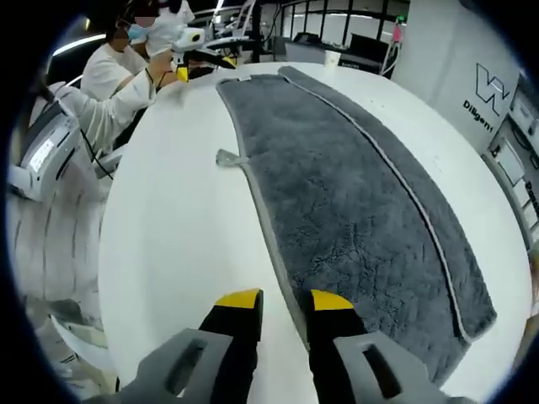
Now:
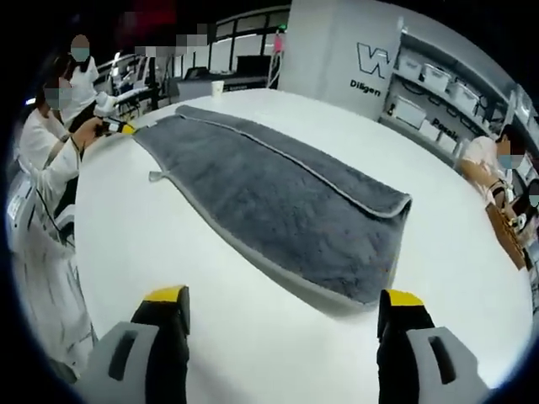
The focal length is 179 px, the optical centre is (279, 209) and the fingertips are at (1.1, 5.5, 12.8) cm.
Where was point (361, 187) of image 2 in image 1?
[468, 283]
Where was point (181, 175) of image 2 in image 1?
[264, 174]
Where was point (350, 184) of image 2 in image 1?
[462, 276]
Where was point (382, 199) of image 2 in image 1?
[475, 314]
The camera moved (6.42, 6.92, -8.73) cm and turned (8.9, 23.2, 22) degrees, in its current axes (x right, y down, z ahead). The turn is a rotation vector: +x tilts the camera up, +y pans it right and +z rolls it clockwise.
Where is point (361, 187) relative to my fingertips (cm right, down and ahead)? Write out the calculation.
Same point in image 1: (468, 283)
Lens distortion: significant, but it mostly cancels in the depth
Corrected for the turn = (468, 283) rotated by (-8.9, -23.2, -22) degrees = (375, 243)
Disparity in y = 243 - 187 = 56 px
Pixels from centre = 243 - 209 = 34 px
Depth = (focal length · move down - pixels from centre · move ahead) / disparity = (179 · 6.92 - 34 · (-8.73)) / 56 = (1238.68 - (-296.82)) / 56 = 1535.5 / 56 = 27.4 cm
Right of the camera ≈ 13.7 cm
Down from the camera ≈ -3.7 cm
From the fingertips = (right, down, depth) - fingertips = (13.7, -3.7, 27.4) - (1.1, 5.5, 12.8) = (12.6, -9.2, 14.6) cm
Between the fingers? no
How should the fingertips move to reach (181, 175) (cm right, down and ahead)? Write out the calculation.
Same point in image 1: (264, 174)
Lens distortion: too large to triangulate
Depth ≈ 25.8 cm
Right of the camera ≈ -16.2 cm
Down from the camera ≈ -5.6 cm
From the fingertips = (right, down, depth) - fingertips = (-16.2, -5.6, 25.8) - (1.1, 5.5, 12.8) = (-17.3, -11.1, 13.0) cm
Between the fingers? no
